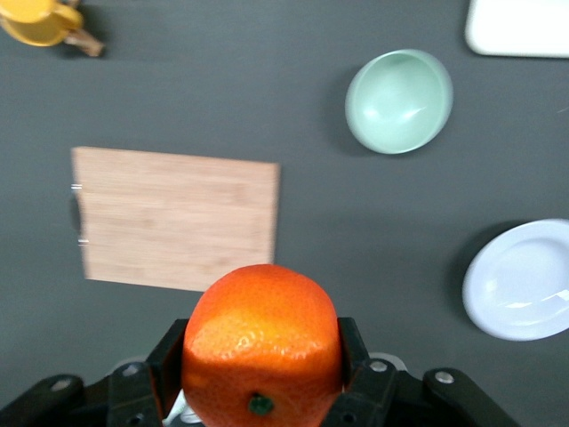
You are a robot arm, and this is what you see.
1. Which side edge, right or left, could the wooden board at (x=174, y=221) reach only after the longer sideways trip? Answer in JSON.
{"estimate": "right"}
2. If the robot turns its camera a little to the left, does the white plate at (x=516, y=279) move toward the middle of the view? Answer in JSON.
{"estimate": "no"}
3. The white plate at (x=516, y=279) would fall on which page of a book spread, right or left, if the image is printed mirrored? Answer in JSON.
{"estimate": "left"}
